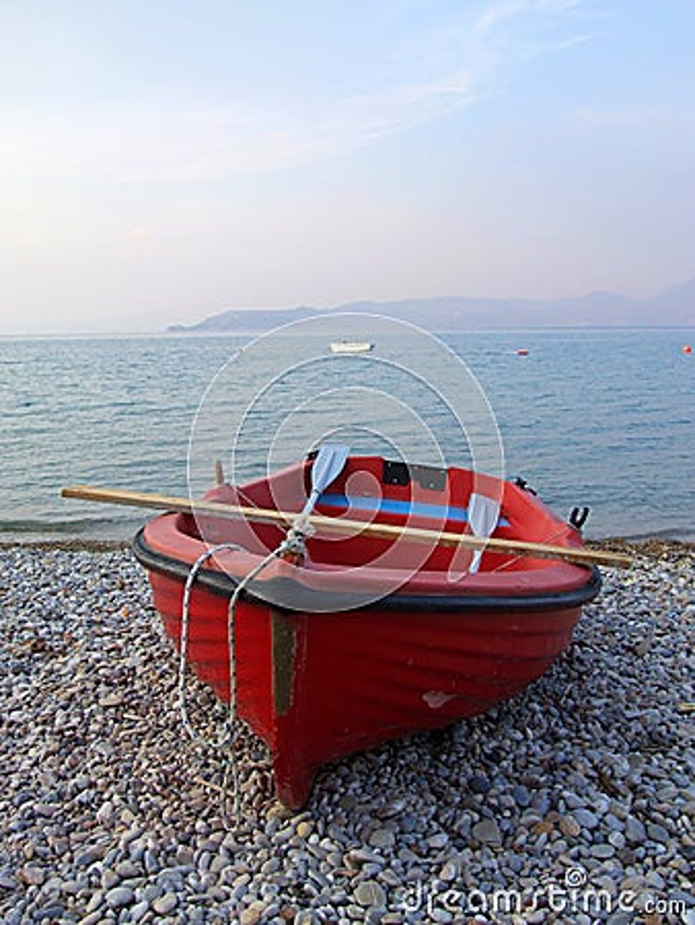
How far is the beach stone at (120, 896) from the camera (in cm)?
301.4
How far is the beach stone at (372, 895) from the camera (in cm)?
302.5
